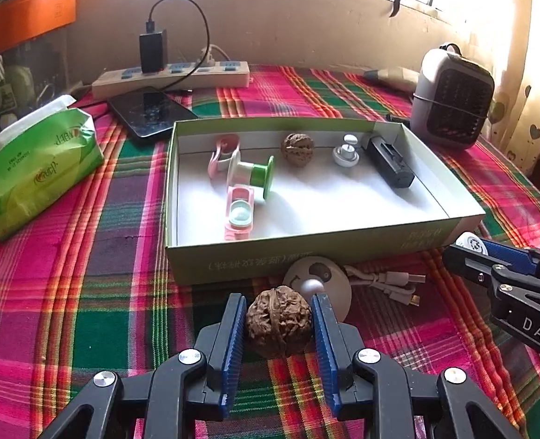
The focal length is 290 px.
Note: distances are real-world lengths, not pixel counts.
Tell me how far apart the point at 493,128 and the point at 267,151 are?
0.502 metres

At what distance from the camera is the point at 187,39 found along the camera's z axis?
0.472 meters

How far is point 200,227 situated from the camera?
0.645 feet

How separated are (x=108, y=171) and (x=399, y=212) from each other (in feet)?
0.870

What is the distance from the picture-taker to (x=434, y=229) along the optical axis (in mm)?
183

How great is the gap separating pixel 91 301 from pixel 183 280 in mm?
63

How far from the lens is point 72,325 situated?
135mm

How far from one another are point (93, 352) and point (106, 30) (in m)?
0.572

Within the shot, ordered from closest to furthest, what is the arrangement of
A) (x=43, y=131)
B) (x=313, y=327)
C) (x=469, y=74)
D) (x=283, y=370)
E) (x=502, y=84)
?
(x=313, y=327) < (x=283, y=370) < (x=43, y=131) < (x=469, y=74) < (x=502, y=84)

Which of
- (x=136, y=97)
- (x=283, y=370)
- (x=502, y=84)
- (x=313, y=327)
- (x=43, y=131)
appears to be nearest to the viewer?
(x=313, y=327)

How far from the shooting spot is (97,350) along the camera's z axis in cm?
12.8

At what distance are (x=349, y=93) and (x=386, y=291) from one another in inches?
15.30

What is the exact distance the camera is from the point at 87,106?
35.1cm

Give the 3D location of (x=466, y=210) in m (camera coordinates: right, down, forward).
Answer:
(0.173, -0.009, 0.211)

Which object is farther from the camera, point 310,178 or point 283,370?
point 310,178

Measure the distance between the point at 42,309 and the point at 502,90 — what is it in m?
0.722

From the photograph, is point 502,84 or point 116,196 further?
point 502,84

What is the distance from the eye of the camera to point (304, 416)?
0.385ft

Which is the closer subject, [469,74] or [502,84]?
[469,74]

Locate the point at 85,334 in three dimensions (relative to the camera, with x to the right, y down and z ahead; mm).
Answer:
(-108, 66, 133)

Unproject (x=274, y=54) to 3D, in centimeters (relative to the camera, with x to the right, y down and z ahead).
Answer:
(0.7, -34.6, 53.1)

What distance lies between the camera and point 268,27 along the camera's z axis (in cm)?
48.8

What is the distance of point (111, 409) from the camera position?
53 mm
